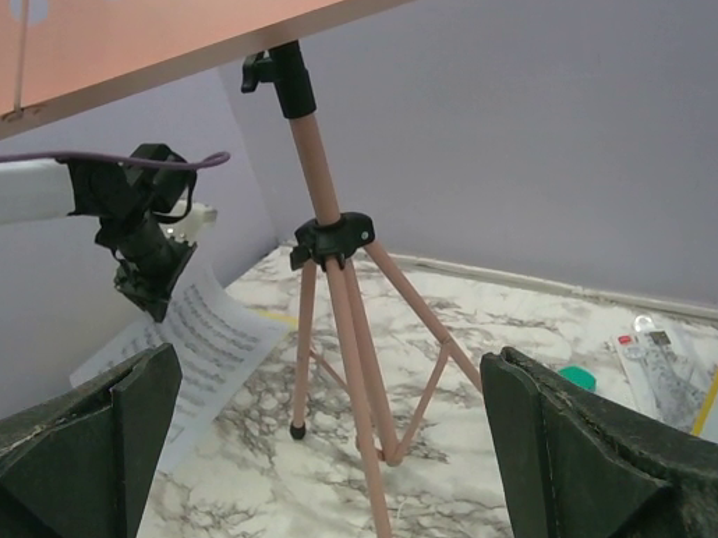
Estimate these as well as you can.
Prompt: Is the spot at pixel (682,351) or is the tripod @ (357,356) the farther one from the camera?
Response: The spot at pixel (682,351) is deeper.

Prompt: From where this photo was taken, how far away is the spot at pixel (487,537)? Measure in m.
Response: Depth: 0.502 metres.

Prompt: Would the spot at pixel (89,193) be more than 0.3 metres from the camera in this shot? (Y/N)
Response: Y

